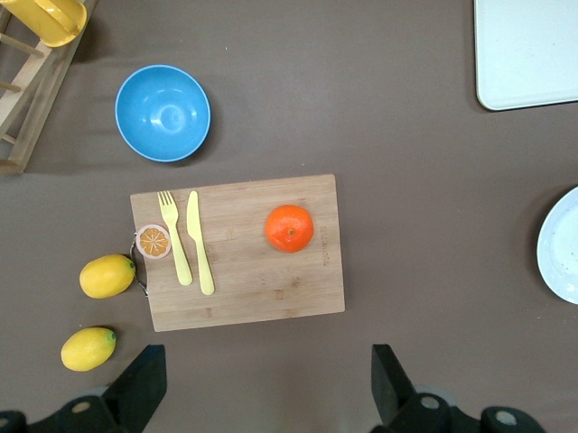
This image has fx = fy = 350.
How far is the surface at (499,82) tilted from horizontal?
0 degrees
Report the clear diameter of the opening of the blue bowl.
0.125 meters
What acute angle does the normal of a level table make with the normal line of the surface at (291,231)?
10 degrees
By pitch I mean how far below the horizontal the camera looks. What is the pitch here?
81 degrees
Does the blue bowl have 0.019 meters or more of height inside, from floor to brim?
Yes
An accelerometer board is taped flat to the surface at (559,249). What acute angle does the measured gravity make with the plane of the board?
87 degrees
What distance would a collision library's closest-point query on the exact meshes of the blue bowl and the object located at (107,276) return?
0.160 meters
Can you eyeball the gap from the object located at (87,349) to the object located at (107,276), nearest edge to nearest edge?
0.064 meters
